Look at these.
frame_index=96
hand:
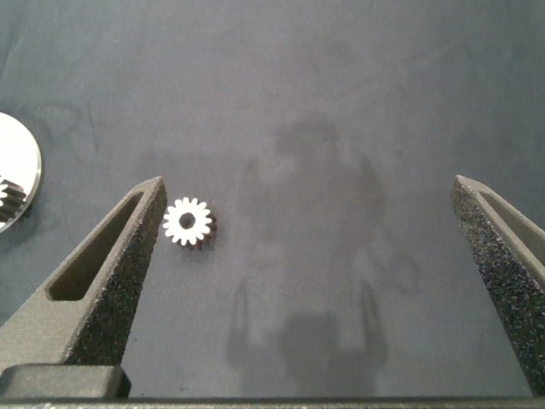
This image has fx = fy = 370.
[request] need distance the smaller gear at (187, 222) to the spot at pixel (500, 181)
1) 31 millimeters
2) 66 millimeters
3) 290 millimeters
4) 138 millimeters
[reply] 3
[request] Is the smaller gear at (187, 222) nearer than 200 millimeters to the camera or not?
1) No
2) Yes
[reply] 1
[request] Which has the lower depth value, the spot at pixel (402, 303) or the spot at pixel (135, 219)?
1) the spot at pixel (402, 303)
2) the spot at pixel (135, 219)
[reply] 2
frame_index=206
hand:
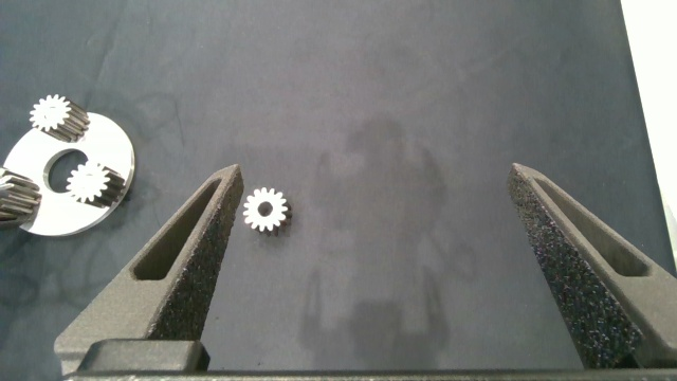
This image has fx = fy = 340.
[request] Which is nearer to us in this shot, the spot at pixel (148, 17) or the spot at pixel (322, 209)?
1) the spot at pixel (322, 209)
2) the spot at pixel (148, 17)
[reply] 1
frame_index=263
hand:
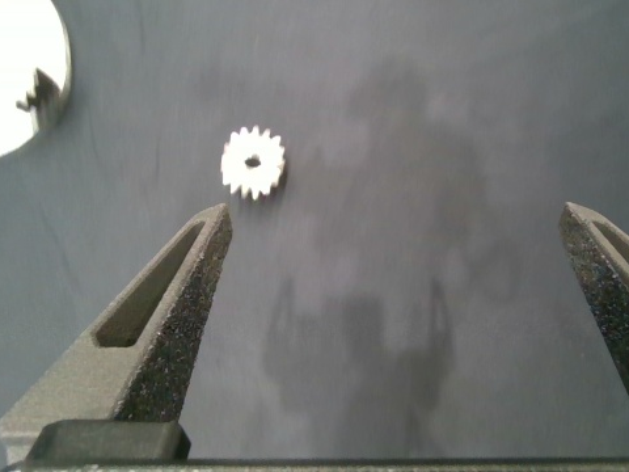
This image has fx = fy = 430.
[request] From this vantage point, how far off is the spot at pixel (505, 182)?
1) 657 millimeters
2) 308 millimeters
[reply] 2
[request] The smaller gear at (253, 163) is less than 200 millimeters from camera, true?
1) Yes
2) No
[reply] 2
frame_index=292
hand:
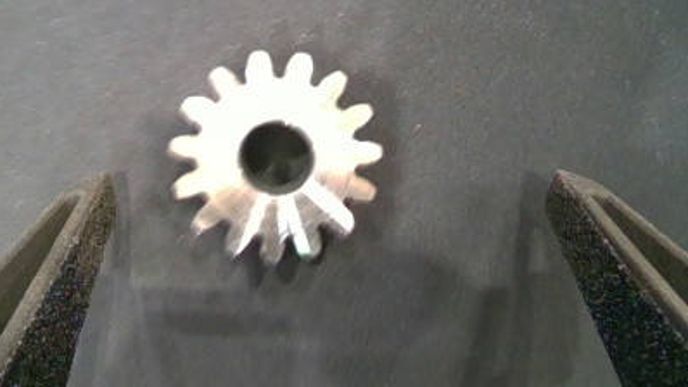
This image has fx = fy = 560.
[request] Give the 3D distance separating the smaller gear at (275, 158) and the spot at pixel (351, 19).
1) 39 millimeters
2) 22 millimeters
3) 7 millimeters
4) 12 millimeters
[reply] 1
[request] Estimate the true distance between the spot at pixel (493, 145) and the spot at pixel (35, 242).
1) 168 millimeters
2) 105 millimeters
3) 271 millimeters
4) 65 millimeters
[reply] 2
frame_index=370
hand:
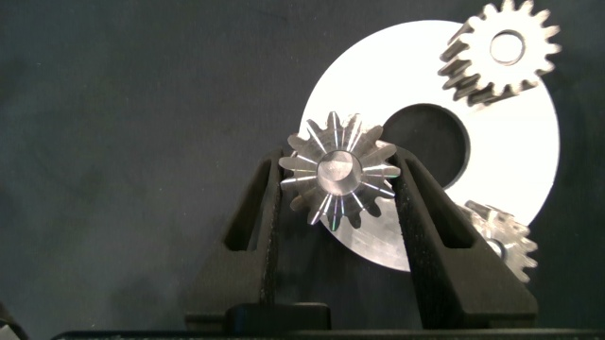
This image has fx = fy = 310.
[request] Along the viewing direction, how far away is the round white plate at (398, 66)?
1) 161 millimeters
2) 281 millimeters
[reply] 1
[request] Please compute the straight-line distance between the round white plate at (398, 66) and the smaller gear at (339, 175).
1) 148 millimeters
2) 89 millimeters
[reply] 2
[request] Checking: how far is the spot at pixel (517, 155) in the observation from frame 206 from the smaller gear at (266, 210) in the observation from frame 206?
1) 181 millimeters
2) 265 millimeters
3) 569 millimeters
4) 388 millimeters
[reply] 2
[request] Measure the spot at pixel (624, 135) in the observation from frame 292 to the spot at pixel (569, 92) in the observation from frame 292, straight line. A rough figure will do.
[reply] 18 millimeters
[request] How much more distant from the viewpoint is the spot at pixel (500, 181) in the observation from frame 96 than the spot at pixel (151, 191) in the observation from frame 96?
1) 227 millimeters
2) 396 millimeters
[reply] 1
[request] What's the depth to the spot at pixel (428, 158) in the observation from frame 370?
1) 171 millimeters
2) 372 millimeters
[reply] 1
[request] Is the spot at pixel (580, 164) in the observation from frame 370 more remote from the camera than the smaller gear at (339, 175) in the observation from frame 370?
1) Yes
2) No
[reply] 1
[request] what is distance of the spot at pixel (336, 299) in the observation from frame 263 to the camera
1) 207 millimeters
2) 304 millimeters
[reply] 2
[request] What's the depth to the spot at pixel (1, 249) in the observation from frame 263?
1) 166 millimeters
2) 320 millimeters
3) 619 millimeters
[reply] 2
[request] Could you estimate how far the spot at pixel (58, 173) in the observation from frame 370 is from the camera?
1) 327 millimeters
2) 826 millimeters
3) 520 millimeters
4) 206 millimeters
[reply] 4
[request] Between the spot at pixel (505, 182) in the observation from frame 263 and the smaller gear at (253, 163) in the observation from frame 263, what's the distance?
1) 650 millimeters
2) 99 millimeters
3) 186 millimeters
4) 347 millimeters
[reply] 3
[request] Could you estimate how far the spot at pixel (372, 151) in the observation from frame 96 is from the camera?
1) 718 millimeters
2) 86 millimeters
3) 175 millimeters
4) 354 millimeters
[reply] 4
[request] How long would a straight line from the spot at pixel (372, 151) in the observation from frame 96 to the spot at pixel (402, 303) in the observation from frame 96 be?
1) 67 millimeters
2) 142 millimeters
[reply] 2
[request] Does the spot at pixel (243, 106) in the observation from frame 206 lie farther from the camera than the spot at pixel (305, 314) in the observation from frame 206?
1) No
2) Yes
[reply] 2
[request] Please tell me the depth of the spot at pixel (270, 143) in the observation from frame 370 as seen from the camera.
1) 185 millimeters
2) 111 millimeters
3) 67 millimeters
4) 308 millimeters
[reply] 1
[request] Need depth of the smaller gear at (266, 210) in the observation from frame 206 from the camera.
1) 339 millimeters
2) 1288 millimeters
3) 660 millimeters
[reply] 1
